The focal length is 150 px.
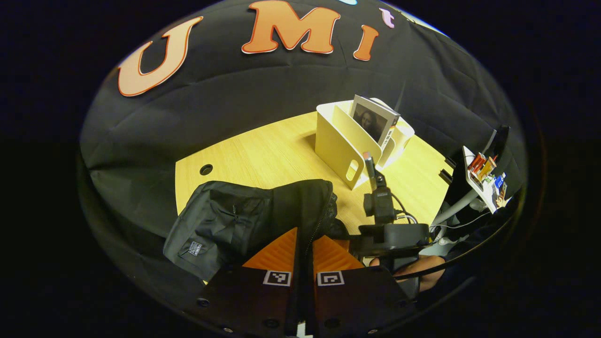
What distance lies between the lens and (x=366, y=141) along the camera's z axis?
406 millimetres

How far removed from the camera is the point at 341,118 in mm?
451

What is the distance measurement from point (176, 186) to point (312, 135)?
60.5cm

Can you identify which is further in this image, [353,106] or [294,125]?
[294,125]

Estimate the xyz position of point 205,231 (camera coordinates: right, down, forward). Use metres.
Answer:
(-0.213, 0.152, 0.271)

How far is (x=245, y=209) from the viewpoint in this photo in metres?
0.325

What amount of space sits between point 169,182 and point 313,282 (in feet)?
2.343

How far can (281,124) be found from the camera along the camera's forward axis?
26.61 inches

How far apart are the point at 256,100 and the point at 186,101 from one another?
273 millimetres

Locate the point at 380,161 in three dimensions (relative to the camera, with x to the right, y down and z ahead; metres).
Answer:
(0.297, -0.045, 0.492)

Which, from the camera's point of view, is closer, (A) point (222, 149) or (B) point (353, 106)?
(B) point (353, 106)

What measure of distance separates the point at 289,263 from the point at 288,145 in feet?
1.733

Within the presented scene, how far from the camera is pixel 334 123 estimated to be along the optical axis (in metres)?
0.491

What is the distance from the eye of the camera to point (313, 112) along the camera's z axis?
2.490ft

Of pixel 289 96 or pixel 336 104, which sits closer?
pixel 336 104

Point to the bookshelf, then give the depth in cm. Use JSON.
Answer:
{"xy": [338, 145], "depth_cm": 40.2}

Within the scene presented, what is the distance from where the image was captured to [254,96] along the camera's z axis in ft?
1.588

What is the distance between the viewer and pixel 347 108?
1.578 ft
